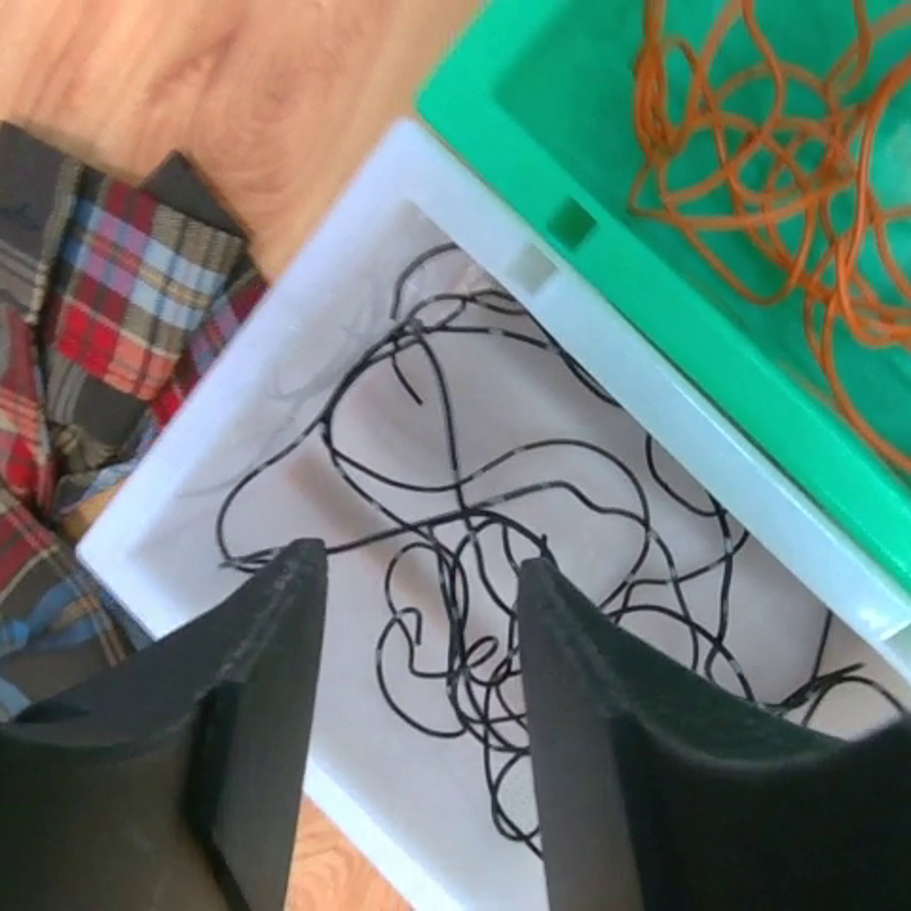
to reach the white bin at 259,369 do the jaws go right? Answer yes or no.
=> no
How far laterally do the gripper fingers have to travel to be aligned with the green bin at 784,409?
=> right: 5.8 centimetres
